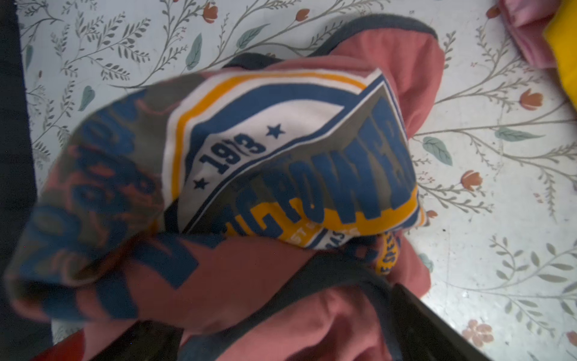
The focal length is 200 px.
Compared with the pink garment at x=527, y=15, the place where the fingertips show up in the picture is lower.
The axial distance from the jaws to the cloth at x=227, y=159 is 23 mm.
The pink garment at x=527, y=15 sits 191 mm from the gripper's fingertips.
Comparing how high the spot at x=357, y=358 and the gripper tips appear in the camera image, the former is lower.
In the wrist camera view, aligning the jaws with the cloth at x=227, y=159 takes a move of 26 mm to the left and 55 mm up.
